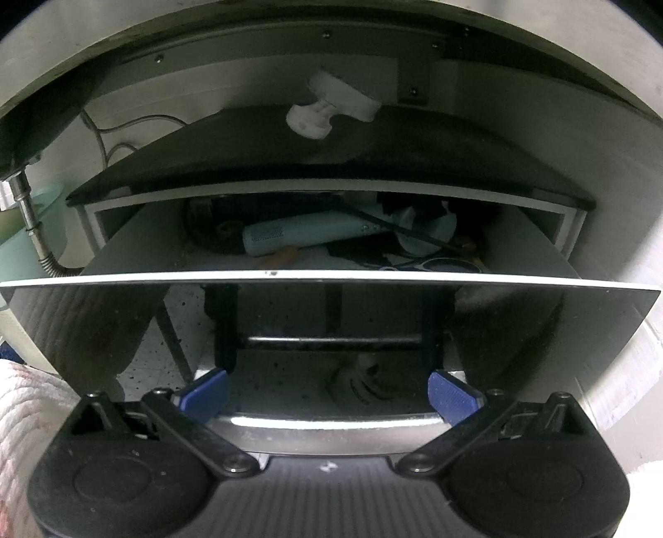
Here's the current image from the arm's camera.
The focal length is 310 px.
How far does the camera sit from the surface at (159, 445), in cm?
5.7 centimetres

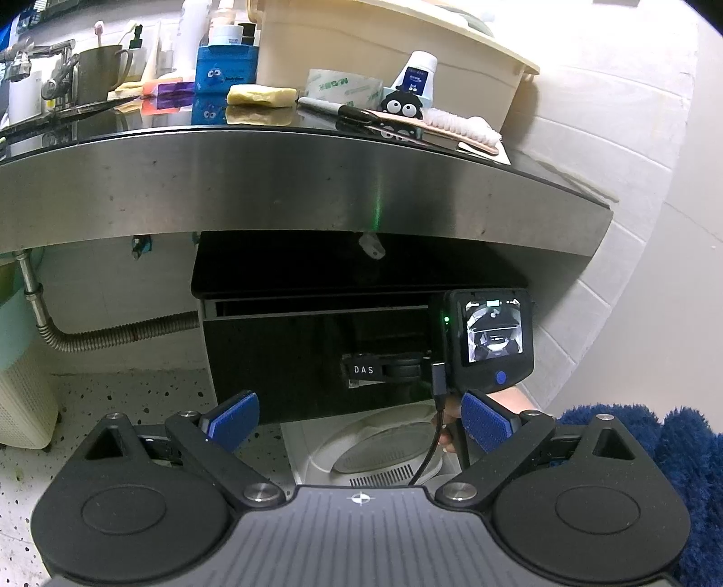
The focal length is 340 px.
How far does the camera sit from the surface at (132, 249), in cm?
64.1 centimetres

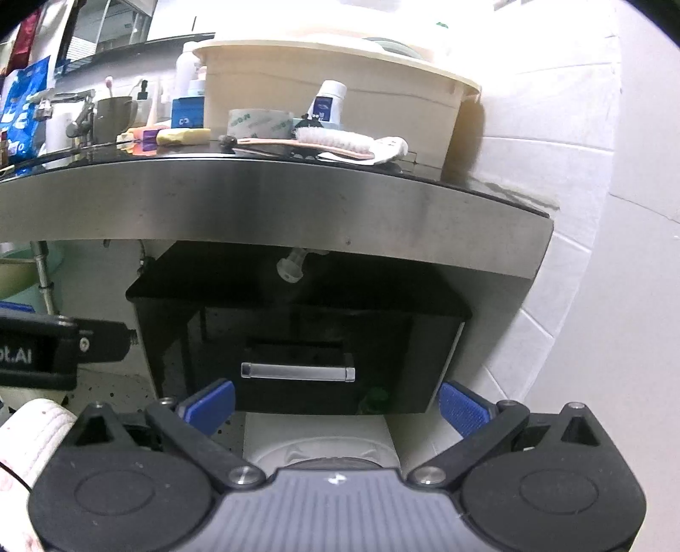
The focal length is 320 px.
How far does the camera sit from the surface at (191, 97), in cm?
41.4 centimetres

